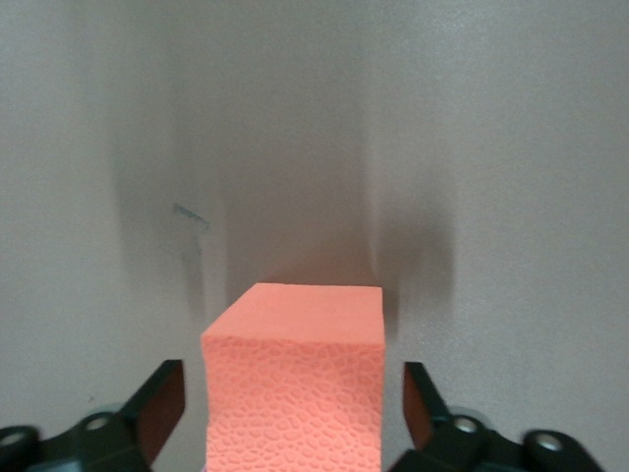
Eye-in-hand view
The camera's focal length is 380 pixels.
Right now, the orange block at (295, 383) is 50 mm from the gripper tips.
